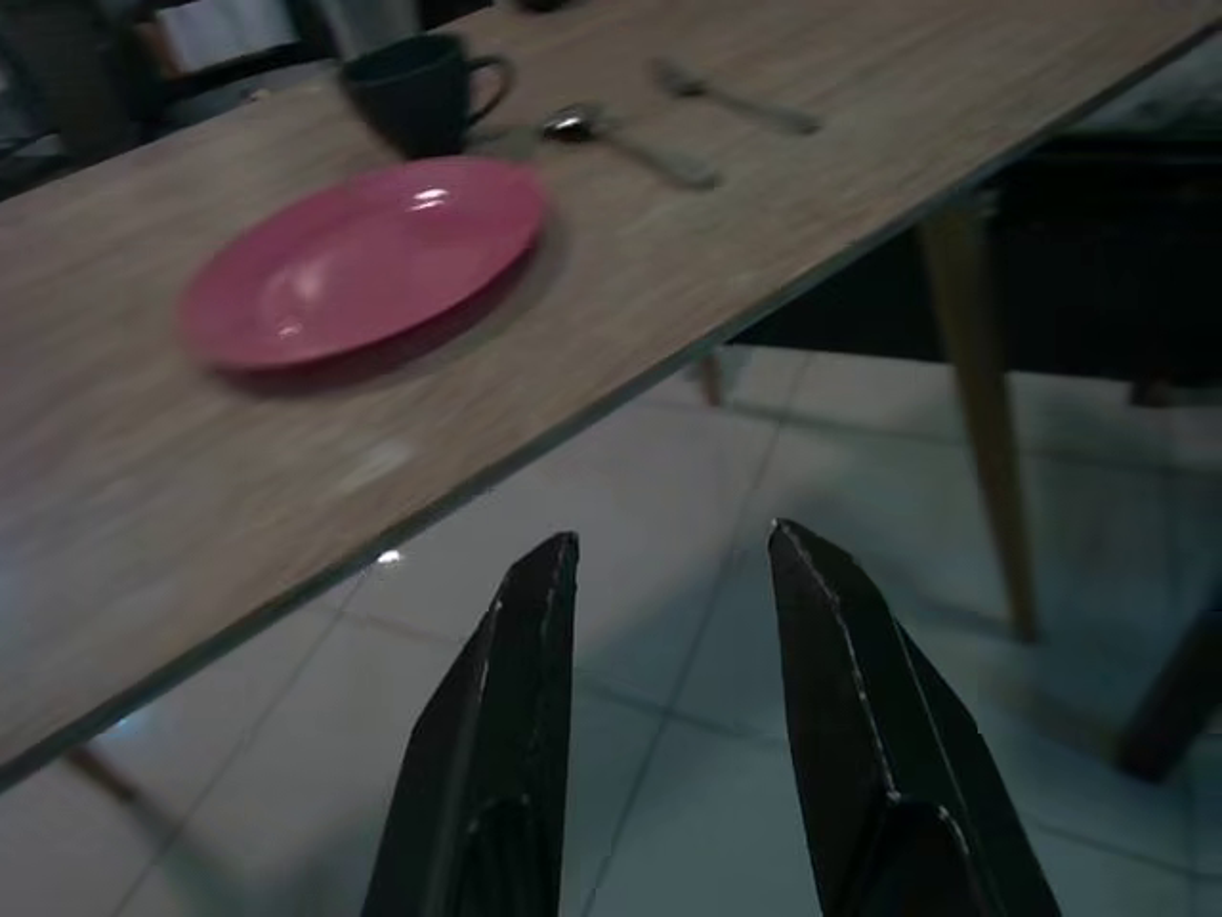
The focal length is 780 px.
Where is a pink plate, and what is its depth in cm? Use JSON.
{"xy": [365, 258], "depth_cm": 45.6}
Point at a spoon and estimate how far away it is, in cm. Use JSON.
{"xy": [631, 144], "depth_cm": 49.2}
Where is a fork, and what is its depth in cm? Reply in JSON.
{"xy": [736, 100], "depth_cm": 50.7}
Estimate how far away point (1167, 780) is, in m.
0.773
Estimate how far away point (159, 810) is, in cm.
94.7
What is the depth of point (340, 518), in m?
0.301
